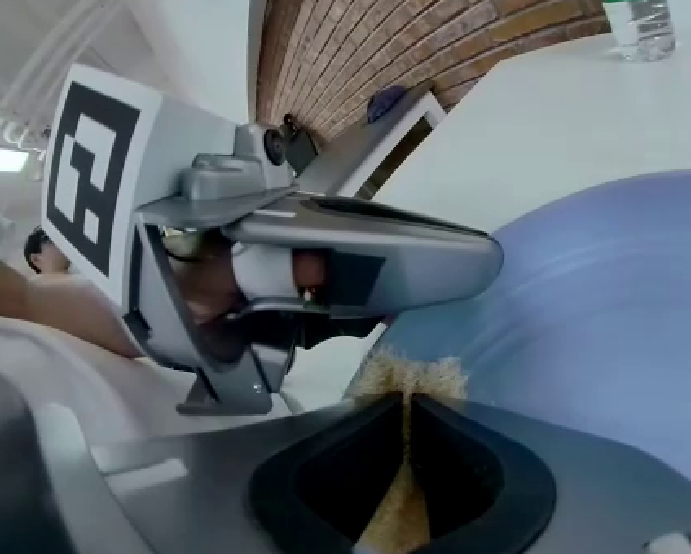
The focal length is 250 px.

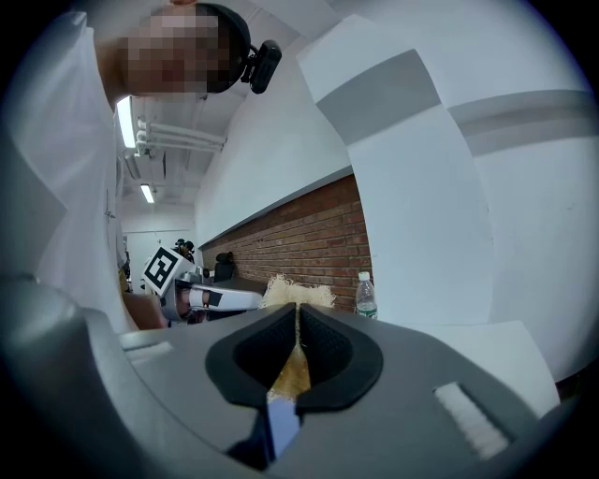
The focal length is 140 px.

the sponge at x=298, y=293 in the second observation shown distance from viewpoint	12.1 centimetres
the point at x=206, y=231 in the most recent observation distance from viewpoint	254.7 centimetres
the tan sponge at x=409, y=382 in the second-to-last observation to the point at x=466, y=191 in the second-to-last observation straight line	16.6 centimetres
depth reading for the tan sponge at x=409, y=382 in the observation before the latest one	9.9 centimetres
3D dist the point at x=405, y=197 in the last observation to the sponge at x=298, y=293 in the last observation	47.5 centimetres
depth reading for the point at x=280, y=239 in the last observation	117.1 centimetres
